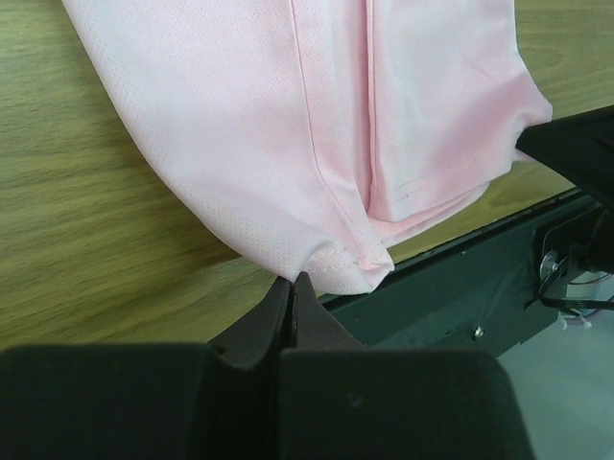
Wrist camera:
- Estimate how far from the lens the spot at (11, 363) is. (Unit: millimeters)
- 32 mm
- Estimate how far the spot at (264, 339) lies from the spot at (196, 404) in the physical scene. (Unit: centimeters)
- 4.7 cm
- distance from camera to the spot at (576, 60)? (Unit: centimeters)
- 29.3 cm
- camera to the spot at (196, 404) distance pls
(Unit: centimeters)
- 3.6 cm
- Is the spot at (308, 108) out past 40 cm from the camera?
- no
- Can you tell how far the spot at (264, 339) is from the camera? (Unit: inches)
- 3.2 in
